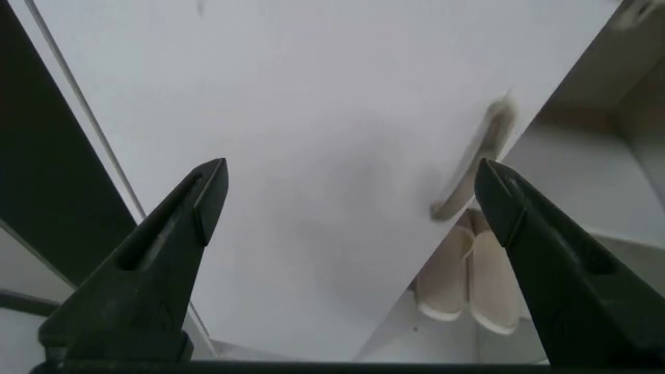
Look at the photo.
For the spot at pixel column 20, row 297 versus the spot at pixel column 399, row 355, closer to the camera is the spot at pixel column 20, row 297.
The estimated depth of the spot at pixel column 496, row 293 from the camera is 524 mm.
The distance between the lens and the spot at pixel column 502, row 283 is 530 mm.
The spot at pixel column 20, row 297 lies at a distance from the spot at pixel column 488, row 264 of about 697 mm.
